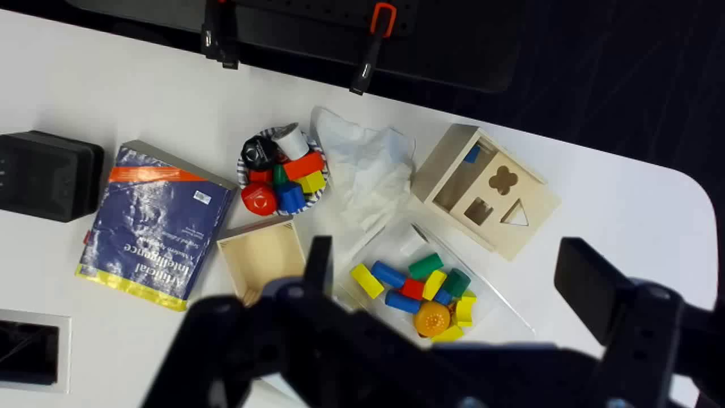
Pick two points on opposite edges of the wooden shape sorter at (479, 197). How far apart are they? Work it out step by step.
True size ≈ 13.1 cm
Opposite edges: (460, 223), (510, 156)
Apparent size = √((510 - 460)² + (223 - 156)²) = 84 px
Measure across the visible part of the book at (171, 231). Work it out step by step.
True size ≈ 18.0 cm
Opposite edges: (100, 205), (212, 247)
Apparent size = √((212 - 100)² + (247 - 205)²) = 120 px
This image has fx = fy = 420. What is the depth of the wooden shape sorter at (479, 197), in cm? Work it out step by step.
Distance from the camera = focal length · true size / apparent size = 420 · 13.1 / 84 = 65.5 cm
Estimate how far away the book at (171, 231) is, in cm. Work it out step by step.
Distance from the camera = focal length · true size / apparent size = 420 · 18.0 / 120 = 63.0 cm
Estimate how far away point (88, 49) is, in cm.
66.4
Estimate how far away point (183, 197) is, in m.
0.657
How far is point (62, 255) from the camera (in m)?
0.723
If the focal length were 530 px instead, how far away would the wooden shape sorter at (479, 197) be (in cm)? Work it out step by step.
Distance from the camera = focal length · true size / apparent size = 530 · 13.1 / 84 = 82.7 cm
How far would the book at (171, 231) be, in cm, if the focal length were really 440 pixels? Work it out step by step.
Distance from the camera = focal length · true size / apparent size = 440 · 18.0 / 120 = 66.0 cm
